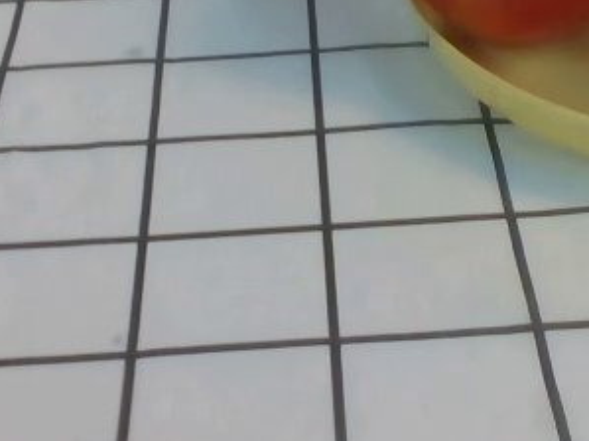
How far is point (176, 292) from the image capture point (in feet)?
0.971

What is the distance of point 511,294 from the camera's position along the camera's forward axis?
28.7cm

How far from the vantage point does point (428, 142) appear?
13.06 inches

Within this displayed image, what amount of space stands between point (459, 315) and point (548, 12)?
96 millimetres

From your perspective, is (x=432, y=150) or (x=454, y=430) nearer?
(x=454, y=430)

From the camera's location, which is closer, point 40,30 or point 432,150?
point 432,150

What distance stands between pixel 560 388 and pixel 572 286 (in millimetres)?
32

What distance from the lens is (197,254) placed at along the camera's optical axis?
305 millimetres

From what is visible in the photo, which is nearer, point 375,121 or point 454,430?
point 454,430

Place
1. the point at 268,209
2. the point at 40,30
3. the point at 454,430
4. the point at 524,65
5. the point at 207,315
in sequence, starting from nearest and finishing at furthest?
the point at 454,430, the point at 207,315, the point at 268,209, the point at 524,65, the point at 40,30

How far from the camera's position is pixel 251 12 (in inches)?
15.17

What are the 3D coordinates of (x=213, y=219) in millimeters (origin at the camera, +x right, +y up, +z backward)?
(-21, 0, -314)

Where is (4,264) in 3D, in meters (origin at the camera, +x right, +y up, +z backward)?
(-0.074, -0.011, -0.307)

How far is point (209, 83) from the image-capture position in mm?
359

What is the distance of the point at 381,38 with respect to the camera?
37.0cm

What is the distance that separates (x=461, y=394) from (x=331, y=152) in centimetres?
9.1

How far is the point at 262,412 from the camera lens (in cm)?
26.7

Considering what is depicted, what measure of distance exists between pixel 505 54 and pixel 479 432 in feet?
0.451

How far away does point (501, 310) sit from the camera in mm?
284

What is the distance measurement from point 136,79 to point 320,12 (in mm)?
65

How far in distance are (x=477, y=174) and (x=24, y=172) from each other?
0.125 meters

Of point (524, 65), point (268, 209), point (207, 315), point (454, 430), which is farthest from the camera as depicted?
point (524, 65)

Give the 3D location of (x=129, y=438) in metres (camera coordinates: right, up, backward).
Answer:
(-0.036, -0.048, -0.264)
